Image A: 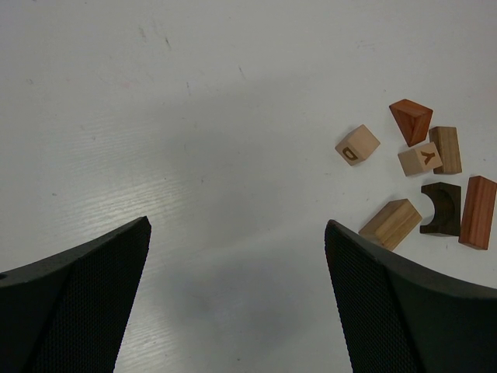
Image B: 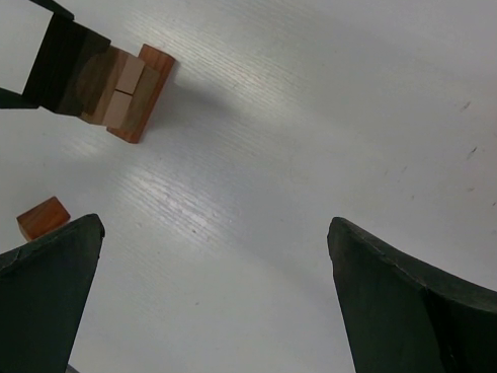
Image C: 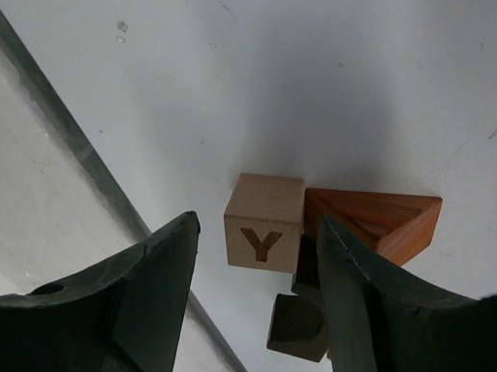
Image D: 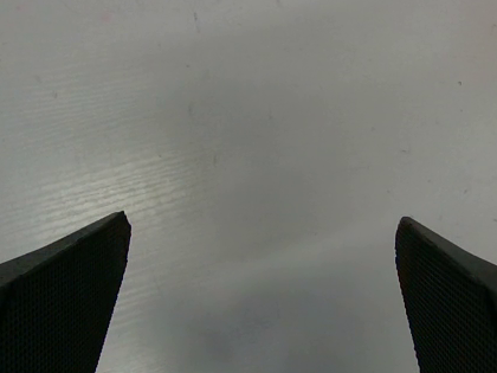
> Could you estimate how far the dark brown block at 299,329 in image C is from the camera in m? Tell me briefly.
About 0.198 metres from the camera.
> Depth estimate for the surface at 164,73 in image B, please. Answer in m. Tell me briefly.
0.363 metres, roughly.
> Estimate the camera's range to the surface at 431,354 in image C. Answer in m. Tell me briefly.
Roughly 0.048 metres.
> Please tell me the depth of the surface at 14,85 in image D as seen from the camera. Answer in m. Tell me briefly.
0.315 metres, roughly.
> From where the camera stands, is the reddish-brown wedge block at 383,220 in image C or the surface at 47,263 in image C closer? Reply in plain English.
Going with the reddish-brown wedge block at 383,220 in image C.
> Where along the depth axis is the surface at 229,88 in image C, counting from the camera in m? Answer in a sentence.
The camera is 0.150 metres from the surface at 229,88 in image C.
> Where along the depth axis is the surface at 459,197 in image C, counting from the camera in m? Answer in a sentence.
It's 0.157 metres away.
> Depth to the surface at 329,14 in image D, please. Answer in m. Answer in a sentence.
It's 0.351 metres away.
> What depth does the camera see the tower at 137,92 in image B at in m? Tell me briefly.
0.333 metres, roughly.
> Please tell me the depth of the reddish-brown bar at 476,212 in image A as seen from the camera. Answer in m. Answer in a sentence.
I'd say 0.374 metres.
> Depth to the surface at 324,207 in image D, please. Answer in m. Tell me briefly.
About 0.331 metres from the camera.
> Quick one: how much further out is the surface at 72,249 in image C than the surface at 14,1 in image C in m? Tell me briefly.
Close to 0.077 metres.
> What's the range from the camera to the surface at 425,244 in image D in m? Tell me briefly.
Roughly 0.117 metres.
